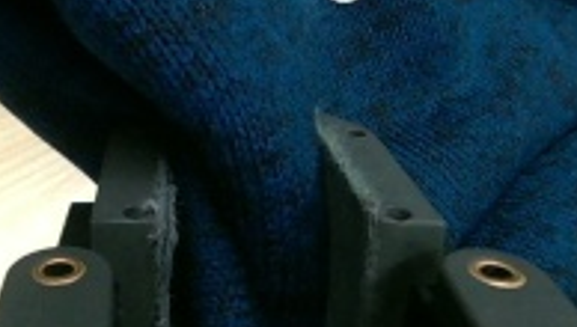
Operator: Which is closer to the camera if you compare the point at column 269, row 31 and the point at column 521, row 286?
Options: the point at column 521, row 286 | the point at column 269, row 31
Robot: the point at column 521, row 286
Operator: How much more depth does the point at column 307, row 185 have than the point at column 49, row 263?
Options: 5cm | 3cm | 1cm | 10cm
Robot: 3cm
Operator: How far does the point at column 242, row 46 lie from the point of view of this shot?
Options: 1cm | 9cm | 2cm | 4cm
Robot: 9cm
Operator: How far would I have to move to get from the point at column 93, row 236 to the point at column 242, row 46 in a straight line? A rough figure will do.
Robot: 3cm.
